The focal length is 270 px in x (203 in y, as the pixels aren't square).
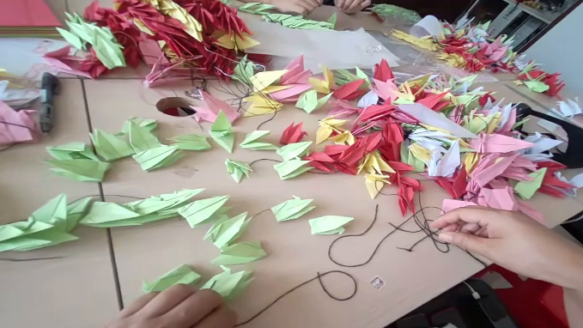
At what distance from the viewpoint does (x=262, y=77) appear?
0.461 meters

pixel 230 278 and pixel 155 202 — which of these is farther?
pixel 155 202

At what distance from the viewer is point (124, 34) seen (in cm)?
44.5

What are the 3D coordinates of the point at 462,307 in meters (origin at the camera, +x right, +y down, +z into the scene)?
(0.388, 0.432, 0.550)

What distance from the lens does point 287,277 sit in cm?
26.1

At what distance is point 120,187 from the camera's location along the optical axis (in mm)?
303

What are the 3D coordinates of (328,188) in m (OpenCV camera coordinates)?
(0.051, 0.044, 0.354)

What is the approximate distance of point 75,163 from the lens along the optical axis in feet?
0.968

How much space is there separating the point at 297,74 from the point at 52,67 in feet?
1.078

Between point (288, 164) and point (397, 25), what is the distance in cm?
88.1

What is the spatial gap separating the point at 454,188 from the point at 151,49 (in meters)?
0.547

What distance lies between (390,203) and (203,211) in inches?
9.28

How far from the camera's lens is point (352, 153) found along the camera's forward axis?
0.361 metres

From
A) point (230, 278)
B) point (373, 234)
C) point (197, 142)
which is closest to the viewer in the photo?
point (230, 278)

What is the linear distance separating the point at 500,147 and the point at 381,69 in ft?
0.940

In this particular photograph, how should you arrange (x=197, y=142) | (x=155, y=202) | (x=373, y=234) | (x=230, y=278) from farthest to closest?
(x=197, y=142)
(x=373, y=234)
(x=155, y=202)
(x=230, y=278)

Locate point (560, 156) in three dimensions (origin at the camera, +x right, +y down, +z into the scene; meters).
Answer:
(0.642, -0.023, 0.579)

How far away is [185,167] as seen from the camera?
0.336 m

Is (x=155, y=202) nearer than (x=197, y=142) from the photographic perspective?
Yes

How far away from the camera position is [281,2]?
0.683 metres

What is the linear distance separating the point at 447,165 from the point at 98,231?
442mm

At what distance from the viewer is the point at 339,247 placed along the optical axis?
0.296m
